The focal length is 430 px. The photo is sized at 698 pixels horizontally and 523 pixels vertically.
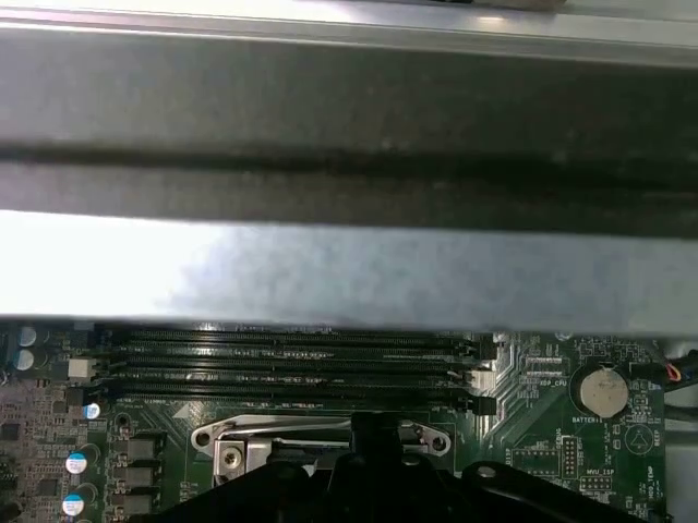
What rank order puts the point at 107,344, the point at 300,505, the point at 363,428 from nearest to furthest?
the point at 300,505 → the point at 363,428 → the point at 107,344

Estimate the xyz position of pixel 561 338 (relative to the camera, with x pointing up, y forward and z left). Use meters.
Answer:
(-0.030, 0.178, -0.089)

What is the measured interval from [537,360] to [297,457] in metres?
0.105

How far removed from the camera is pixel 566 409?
17.8 centimetres

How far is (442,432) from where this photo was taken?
174 mm

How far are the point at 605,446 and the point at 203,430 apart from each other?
16.4 centimetres

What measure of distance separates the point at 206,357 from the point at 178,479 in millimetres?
49

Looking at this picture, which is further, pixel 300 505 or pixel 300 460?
pixel 300 460

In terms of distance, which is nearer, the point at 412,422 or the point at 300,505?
the point at 300,505

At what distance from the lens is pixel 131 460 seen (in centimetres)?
16.7

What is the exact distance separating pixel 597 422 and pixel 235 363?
151 mm

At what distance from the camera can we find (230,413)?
17.1 cm

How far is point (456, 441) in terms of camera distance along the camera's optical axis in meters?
0.174

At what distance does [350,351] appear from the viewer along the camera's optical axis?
0.569ft

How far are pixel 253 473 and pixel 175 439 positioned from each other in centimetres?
8.3

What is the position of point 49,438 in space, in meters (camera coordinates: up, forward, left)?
(-0.067, 0.167, 0.116)

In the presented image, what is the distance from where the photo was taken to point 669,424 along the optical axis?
19.4 centimetres

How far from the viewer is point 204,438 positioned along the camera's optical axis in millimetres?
170

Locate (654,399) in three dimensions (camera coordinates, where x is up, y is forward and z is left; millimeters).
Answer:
(-56, 180, -129)

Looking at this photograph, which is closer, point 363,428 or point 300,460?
point 363,428

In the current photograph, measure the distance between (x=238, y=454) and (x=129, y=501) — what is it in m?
0.044

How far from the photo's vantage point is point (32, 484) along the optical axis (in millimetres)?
166

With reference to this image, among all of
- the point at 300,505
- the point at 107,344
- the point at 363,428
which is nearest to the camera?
the point at 300,505
